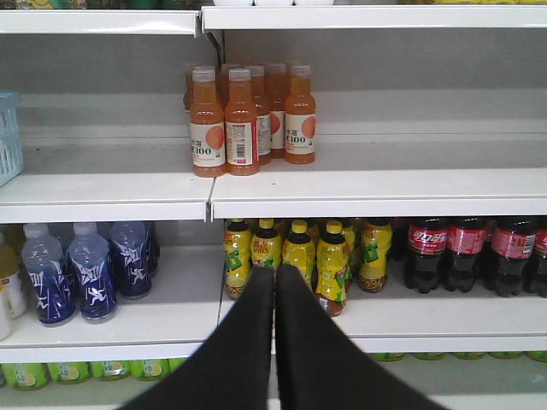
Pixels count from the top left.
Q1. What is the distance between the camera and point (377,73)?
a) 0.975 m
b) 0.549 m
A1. a)

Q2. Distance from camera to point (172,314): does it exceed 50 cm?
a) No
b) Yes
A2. b)

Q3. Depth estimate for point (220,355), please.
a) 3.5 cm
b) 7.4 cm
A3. b)

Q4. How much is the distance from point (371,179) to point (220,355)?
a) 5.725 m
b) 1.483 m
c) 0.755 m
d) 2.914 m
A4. c)

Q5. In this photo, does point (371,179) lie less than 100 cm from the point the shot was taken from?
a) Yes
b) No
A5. a)

